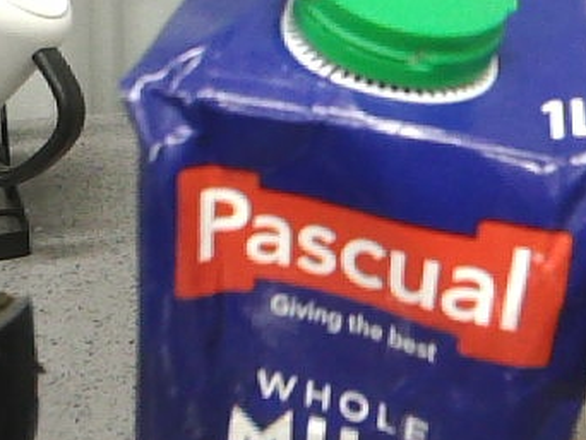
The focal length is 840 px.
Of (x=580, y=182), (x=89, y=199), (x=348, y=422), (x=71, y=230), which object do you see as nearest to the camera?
(x=580, y=182)

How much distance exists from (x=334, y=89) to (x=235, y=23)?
0.019 meters

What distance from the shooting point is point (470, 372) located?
9.4cm

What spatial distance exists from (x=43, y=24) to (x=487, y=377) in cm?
29.0

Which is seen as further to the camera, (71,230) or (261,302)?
(71,230)

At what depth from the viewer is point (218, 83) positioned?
0.295ft

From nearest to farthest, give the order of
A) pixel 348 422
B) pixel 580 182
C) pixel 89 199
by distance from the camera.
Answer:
1. pixel 580 182
2. pixel 348 422
3. pixel 89 199

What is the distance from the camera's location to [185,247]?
97 mm

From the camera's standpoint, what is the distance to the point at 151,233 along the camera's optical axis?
9.7 centimetres

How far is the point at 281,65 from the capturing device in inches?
3.65

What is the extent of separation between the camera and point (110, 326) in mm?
371

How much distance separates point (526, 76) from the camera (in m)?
0.095

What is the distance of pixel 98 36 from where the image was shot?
0.568m

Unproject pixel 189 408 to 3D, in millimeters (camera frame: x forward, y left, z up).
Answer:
(108, 13, -23)

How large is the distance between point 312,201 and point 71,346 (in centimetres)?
28.8

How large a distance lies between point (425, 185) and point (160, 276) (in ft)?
0.110

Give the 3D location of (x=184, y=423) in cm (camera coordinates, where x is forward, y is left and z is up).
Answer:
(10.9, 1.4, -2.5)

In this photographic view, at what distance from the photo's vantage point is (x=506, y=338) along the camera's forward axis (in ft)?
0.299

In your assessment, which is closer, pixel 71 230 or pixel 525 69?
pixel 525 69

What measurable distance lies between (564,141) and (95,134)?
483 millimetres

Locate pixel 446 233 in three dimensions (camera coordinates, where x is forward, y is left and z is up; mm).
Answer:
(88, -16, -1)

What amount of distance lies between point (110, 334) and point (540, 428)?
291 millimetres

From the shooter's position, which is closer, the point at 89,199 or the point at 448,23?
the point at 448,23
